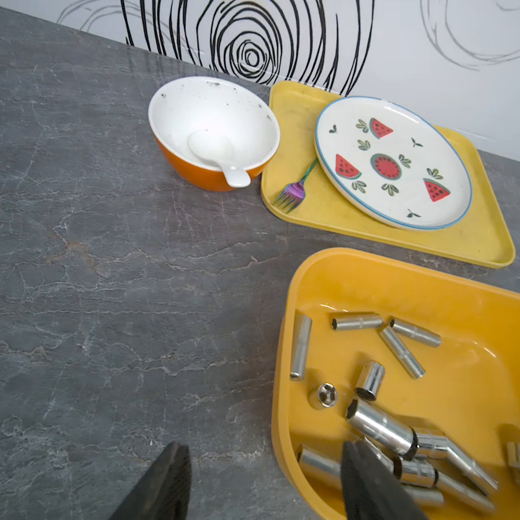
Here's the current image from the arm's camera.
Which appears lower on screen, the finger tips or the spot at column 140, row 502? In the image, the spot at column 140, row 502 appears lower than the finger tips.
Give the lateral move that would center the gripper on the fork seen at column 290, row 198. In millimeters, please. Looks like 27 millimeters right.
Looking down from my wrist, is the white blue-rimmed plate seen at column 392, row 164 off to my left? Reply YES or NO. NO
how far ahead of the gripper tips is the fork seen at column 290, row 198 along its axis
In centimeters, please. 26.0 centimeters forward.
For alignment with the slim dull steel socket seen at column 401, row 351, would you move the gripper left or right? Right!
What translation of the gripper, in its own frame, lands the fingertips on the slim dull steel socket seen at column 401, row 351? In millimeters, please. Move the gripper 118 millimeters right, 84 millimeters down and 149 millimeters forward.
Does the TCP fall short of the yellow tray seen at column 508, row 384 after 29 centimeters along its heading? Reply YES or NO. NO
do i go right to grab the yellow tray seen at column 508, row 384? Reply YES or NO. YES
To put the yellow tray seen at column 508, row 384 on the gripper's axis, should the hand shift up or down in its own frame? For pointing at the yellow tray seen at column 508, row 384, the required vertical shift in the tool frame is down.
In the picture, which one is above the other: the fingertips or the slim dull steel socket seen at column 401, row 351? In the picture, the slim dull steel socket seen at column 401, row 351 is above the fingertips.
